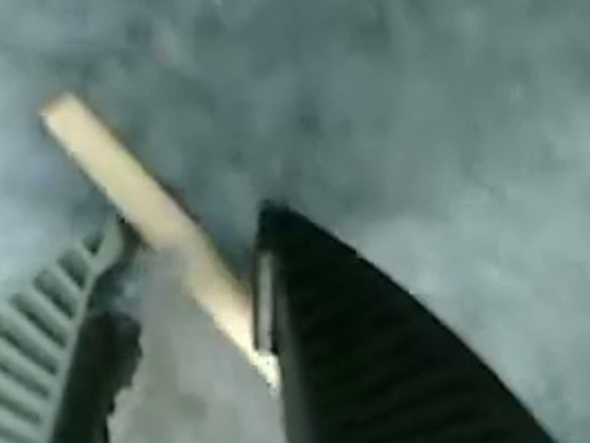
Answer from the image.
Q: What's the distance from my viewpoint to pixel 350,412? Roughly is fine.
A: 4 inches
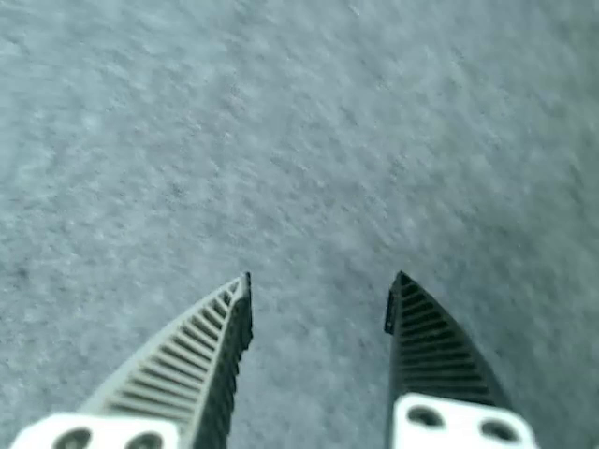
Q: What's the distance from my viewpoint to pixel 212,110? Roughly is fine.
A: 7 inches
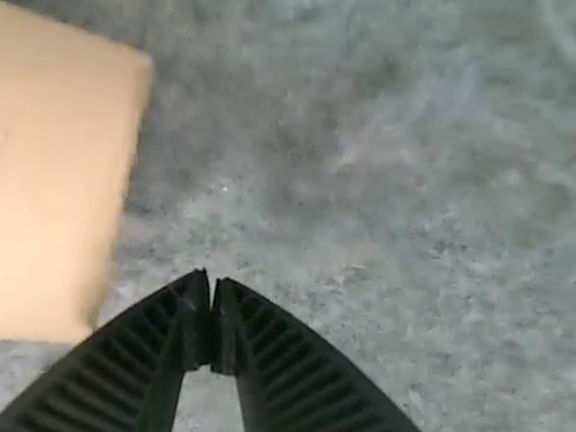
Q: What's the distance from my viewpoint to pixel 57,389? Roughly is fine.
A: 4 inches
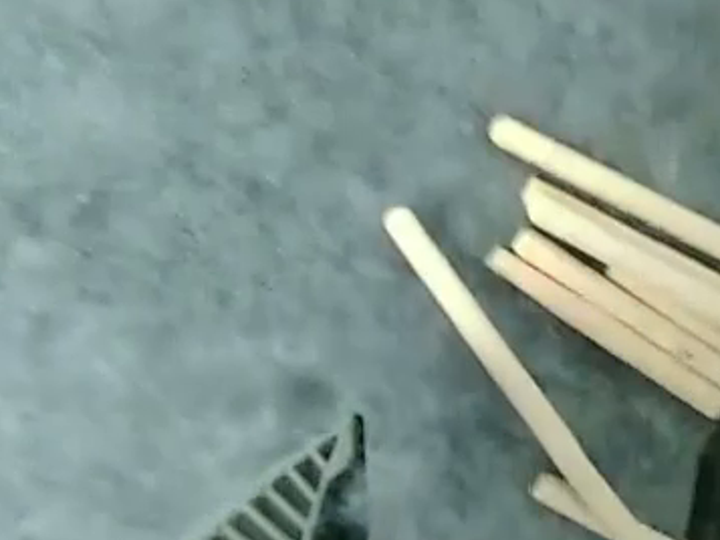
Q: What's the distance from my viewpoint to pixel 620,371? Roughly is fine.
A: 6 inches
